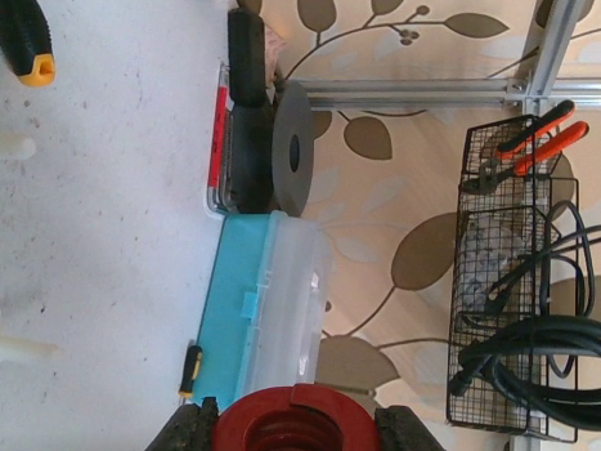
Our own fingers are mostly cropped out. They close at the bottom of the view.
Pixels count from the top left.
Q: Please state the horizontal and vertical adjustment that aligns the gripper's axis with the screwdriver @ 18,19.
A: left by 17.9 cm / up by 7.1 cm
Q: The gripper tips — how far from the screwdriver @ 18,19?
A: 33.5 cm
